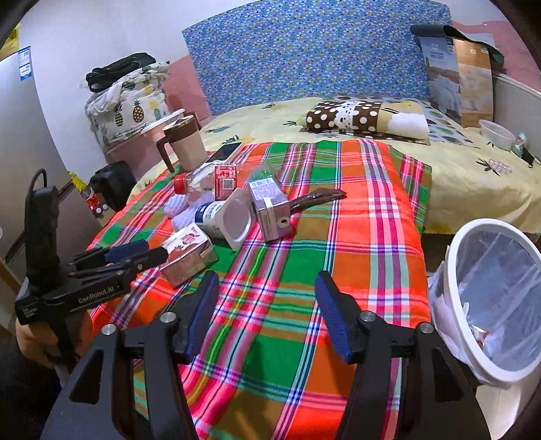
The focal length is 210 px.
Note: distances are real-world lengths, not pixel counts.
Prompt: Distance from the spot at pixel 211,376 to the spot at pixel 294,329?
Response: Around 3.4 inches.

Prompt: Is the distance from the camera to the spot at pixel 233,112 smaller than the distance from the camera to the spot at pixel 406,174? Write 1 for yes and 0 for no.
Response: 0

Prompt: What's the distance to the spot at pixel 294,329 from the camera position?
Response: 6.7 inches.

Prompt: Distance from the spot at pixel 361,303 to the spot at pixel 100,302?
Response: About 8.8 inches, straight-line.

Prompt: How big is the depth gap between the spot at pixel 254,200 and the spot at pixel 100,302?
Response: It's 5.2 inches farther away.

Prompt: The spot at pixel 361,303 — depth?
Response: Approximately 6.9 inches.

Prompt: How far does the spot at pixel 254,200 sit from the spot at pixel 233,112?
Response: Roughly 52.1 inches in a straight line.

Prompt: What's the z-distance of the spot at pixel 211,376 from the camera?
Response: Close to 5.6 inches.

